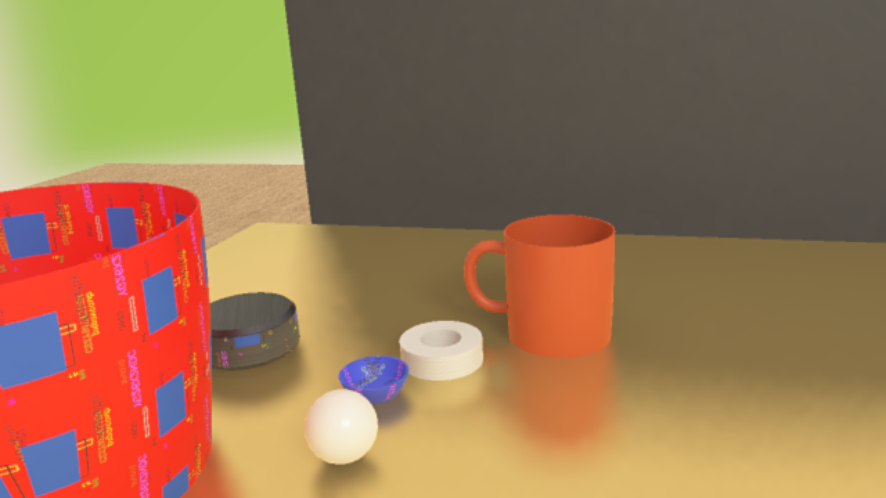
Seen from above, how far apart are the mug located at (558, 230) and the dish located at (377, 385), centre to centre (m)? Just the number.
0.16

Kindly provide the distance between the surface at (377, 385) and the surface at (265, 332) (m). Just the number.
0.10

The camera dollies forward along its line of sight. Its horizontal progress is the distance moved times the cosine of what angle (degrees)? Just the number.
19

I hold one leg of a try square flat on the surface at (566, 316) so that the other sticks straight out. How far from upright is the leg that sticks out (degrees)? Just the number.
89

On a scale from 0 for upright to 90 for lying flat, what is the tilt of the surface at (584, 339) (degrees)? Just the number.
2

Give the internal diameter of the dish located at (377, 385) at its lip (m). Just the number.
0.05

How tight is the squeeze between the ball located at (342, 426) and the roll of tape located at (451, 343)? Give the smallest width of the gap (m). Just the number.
0.08

